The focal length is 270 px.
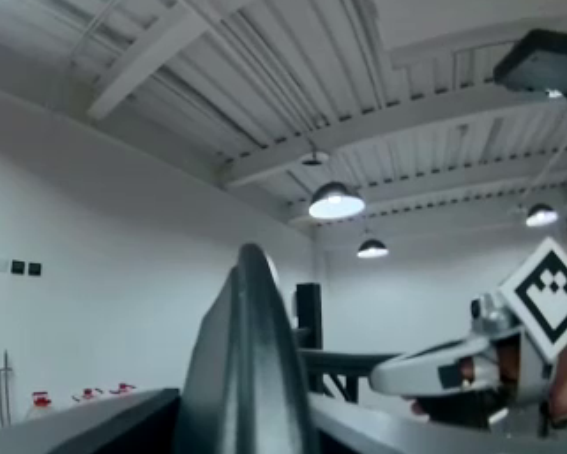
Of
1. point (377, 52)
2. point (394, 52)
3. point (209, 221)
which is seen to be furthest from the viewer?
point (209, 221)

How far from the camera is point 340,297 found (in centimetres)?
631.1

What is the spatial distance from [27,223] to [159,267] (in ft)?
3.976

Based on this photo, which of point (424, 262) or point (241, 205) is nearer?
point (241, 205)

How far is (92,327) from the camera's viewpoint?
4.974ft

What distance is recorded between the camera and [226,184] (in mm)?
3372

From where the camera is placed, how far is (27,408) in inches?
35.93

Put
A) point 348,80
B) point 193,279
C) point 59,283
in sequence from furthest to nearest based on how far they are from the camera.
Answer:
1. point 193,279
2. point 348,80
3. point 59,283

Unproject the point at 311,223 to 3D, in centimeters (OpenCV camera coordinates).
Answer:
(68.3, -8.9, 662.8)

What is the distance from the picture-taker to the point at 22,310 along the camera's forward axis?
1.087m

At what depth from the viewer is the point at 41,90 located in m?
1.379

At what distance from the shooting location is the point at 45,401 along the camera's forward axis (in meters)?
0.952

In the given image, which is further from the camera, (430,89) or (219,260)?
(219,260)

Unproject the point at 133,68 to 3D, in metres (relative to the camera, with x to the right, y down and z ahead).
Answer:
(-0.902, -1.078, 1.458)

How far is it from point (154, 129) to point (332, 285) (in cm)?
529.8

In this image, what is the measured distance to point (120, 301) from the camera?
1.795 metres

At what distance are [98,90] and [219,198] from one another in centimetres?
190.8

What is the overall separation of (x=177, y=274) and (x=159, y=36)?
200.0 cm

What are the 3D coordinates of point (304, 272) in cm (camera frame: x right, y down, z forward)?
(47.3, 98.3, 582.5)

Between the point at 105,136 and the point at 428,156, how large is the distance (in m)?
4.012

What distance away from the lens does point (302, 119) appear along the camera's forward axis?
109.25 inches

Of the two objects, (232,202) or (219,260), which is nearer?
(219,260)

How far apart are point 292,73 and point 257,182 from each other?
7.365 feet
